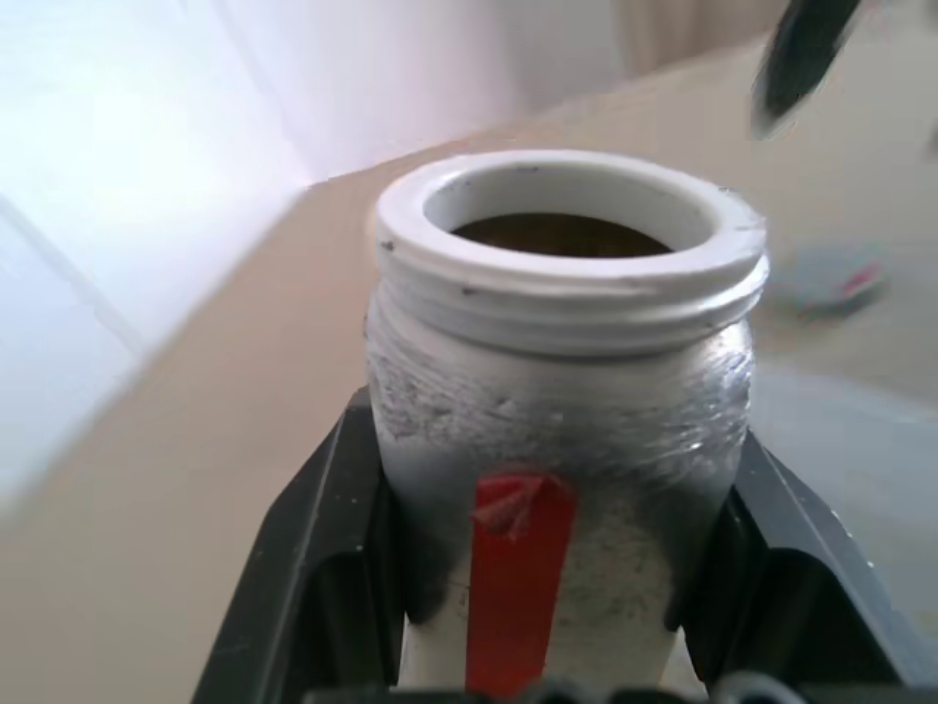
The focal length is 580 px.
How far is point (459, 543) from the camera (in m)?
0.062
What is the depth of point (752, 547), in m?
0.061
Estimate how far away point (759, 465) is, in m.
0.069
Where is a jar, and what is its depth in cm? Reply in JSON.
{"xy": [559, 377], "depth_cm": 5.3}
